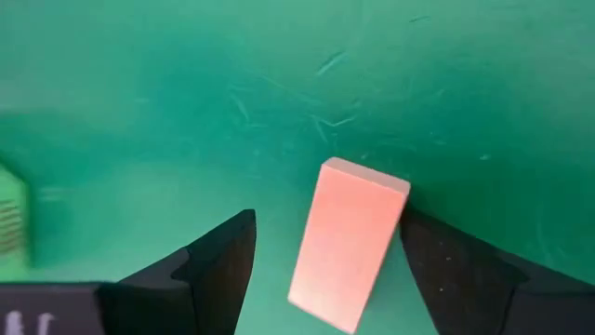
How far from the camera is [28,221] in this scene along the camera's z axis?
8.91 inches

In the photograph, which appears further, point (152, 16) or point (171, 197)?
point (171, 197)

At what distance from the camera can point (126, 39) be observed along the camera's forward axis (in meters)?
0.160

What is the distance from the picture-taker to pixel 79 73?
0.605 feet

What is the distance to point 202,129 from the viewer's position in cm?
15.4

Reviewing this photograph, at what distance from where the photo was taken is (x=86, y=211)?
220mm

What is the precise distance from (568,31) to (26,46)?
0.943 ft

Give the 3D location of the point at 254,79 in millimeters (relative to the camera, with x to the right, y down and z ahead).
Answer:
(-19, -40, 133)

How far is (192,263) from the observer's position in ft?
0.215

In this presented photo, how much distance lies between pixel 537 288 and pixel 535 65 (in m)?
0.069

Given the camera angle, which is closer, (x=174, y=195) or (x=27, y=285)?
(x=27, y=285)

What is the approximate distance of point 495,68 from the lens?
93 mm

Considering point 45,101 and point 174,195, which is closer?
point 174,195

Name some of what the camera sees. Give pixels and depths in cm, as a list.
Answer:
- pale tan bar block (349, 243): 11.3 cm

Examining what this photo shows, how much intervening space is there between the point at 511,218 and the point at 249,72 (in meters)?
0.116

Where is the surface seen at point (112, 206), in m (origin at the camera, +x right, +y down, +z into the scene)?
(-0.128, 0.025, 0.206)

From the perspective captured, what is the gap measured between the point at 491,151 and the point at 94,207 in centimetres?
24.3

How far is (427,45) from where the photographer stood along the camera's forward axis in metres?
0.100
